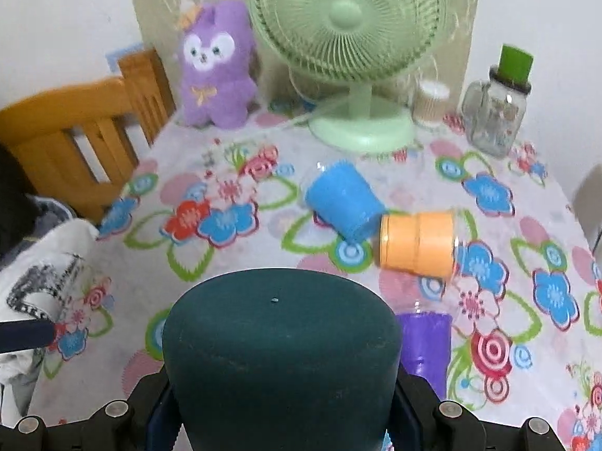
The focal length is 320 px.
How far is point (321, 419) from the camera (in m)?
0.068
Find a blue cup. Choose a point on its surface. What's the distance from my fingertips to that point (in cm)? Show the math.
Where the fingertips would meet: at (286, 351), depth ≈ 12.9 cm
Blue cup: at (340, 195), depth ≈ 31.6 cm
Forward = object depth - fingertip depth = 31.6 - 12.9 = 18.7 cm
Right of the fingertips ≈ 5.6 cm
Down from the fingertips ≈ -10.6 cm
Total distance = √(forward² + right² + down²) = √(18.7² + 5.6² + (-10.6)²) = 22.2 cm
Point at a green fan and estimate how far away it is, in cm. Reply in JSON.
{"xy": [348, 2], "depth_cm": 23.7}
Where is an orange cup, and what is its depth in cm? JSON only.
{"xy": [418, 244], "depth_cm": 27.6}
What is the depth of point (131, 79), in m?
0.481
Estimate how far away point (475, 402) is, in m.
0.235
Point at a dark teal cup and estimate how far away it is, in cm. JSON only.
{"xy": [282, 362], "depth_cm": 6.6}
